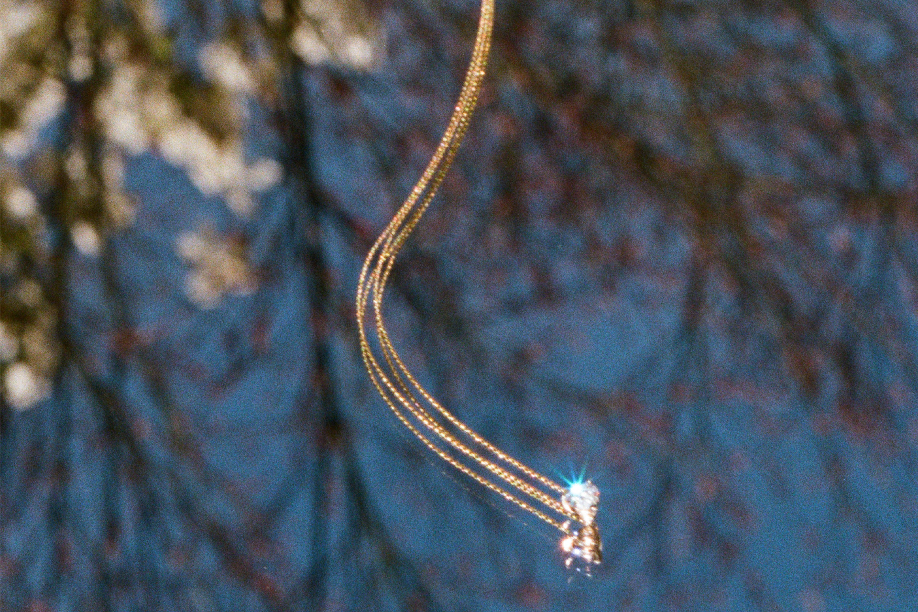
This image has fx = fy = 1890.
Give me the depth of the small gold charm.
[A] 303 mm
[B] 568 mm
[A]
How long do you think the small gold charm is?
14 mm.
